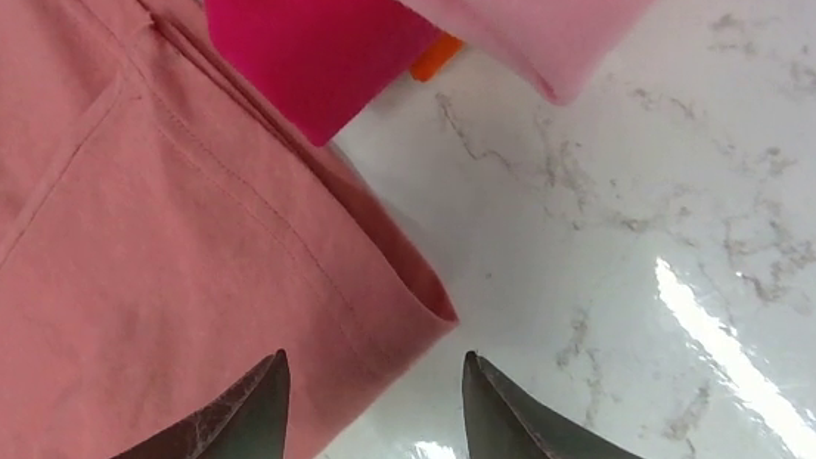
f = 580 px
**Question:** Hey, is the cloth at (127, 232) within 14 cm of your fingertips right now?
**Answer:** yes

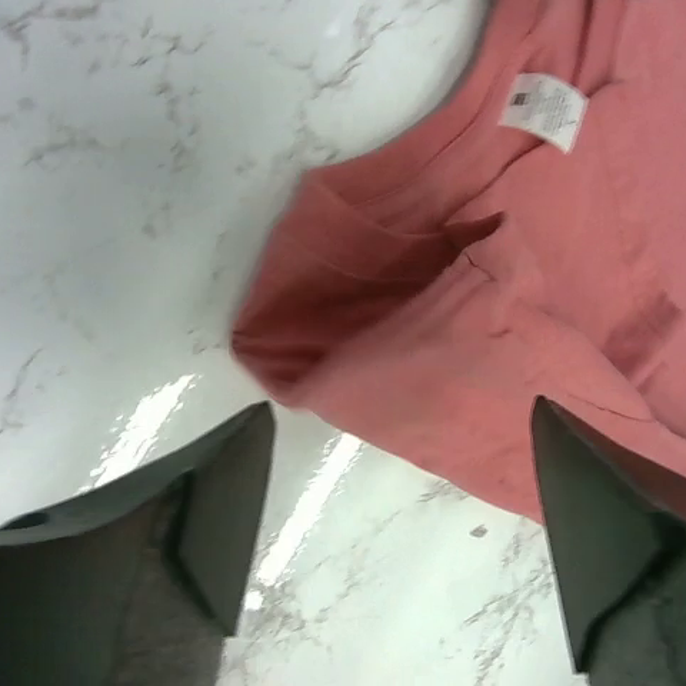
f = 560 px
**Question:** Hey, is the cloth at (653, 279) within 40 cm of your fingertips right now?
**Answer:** yes

